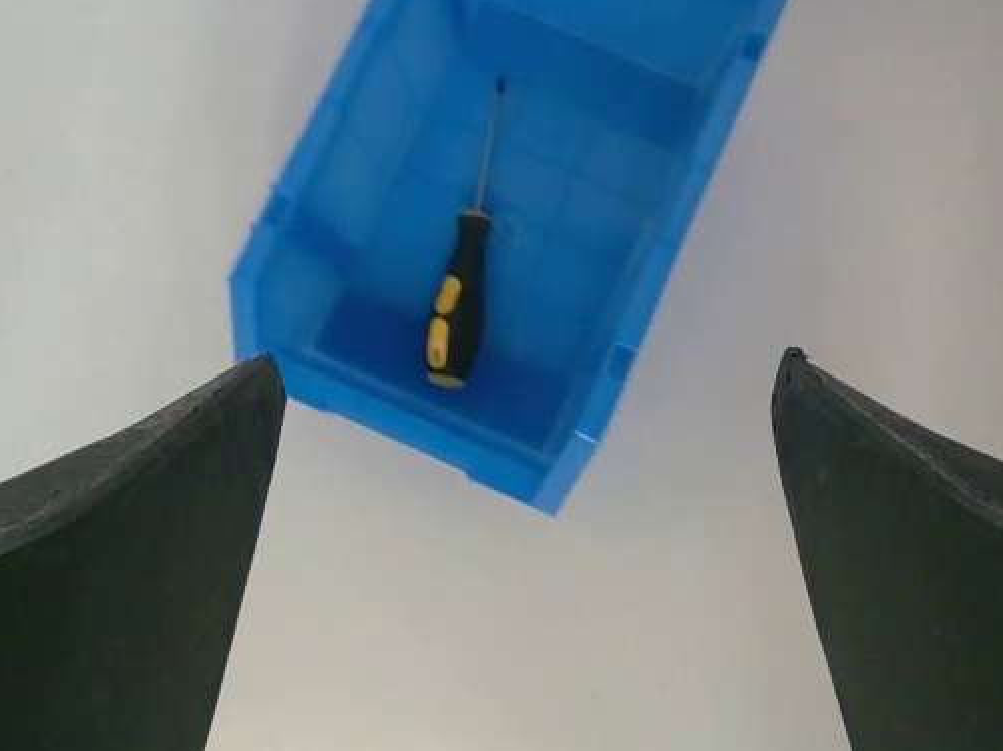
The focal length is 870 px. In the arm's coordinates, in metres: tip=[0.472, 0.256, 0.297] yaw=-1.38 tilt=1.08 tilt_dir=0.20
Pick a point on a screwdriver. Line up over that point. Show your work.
Screwdriver: at (461, 292)
Where the gripper would land: (534, 420)
Error right in the picture ≈ -0.034 m
Error up in the picture ≈ 0.060 m
Picture right, in the arm's axes = (cos(yaw), sin(yaw)) = (cos(-1.38), sin(-1.38)) = (0.190, -0.982)
Picture up, in the arm's axes = (-sin(yaw), cos(yaw)) = (0.982, 0.190)
Move = error right · picture right + error up · picture up = -0.034 · (0.190, -0.982) + 0.060 · (0.982, 0.190) = (0.052, 0.045) m
Goal = tip + move = (0.472, 0.256) + (0.052, 0.045) = (0.524, 0.301) m
Length of the move = √(0.052² + 0.045²) = 0.069 m
Lined up before moving (within 0.02 m)? 0.069 ≥ 0.02, so no
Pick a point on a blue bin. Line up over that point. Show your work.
Blue bin: at (358, 141)
Where the gripper would land: (534, 420)
Error right in the picture ≈ -0.075 m
Error up in the picture ≈ 0.115 m
Picture right, in the arm's axes = (cos(yaw), sin(yaw)) = (cos(-1.38), sin(-1.38)) = (0.190, -0.982)
Picture up, in the arm's axes = (-sin(yaw), cos(yaw)) = (0.982, 0.190)
Move = error right · picture right + error up · picture up = -0.075 · (0.190, -0.982) + 0.115 · (0.982, 0.190) = (0.099, 0.096) m
Goal = tip + move = (0.472, 0.256) + (0.099, 0.096) = (0.571, 0.352) m
Length of the move = √(0.099² + 0.096²) = 0.138 m
Lined up before moving (within 0.02 m)? 0.138 ≥ 0.02, so no
